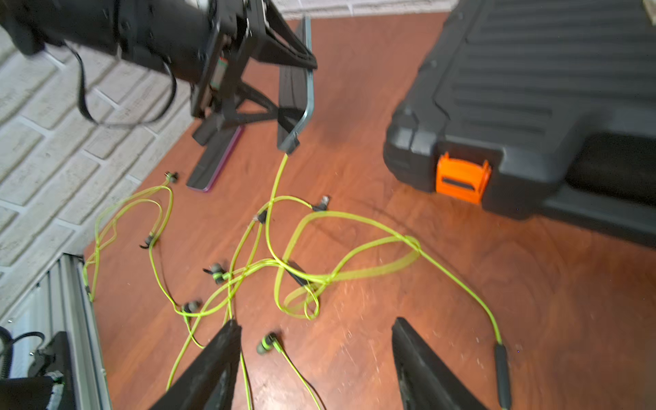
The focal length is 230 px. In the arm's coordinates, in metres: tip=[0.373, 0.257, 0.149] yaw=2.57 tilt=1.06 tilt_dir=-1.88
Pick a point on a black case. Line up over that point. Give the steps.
Black case: pixel (531, 93)
Spot straight below the gripper: (380, 341)
Error right in the picture ≈ 0.137 m
Error up in the picture ≈ 0.138 m
Picture right, in the arm's axes = (cos(yaw), sin(yaw)) = (cos(2.57), sin(2.57)) = (-0.841, 0.541)
Picture up, in the arm's axes = (-sin(yaw), cos(yaw)) = (-0.541, -0.841)
Move = error right * picture right + error up * picture up = 0.137 * (-0.841, 0.541) + 0.138 * (-0.541, -0.841) = (-0.190, -0.042) m
New position = tip + move = (0.373, 0.257) + (-0.190, -0.042) = (0.183, 0.215) m
Length of the move = sqrt((-0.190)^2 + (-0.042)^2) = 0.195 m
Lined up before moving (within 0.02 m)? 0.195 >= 0.02, so no
